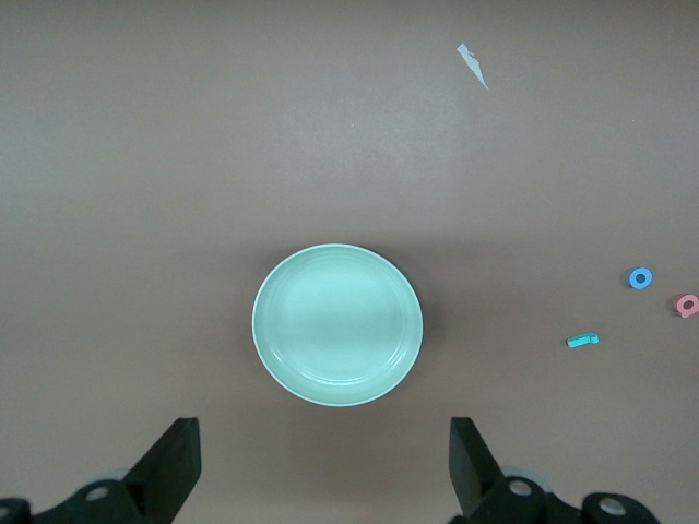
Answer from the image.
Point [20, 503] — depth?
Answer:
9.9cm.
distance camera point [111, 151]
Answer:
49.2cm.
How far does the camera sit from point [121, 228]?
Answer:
50.9cm.
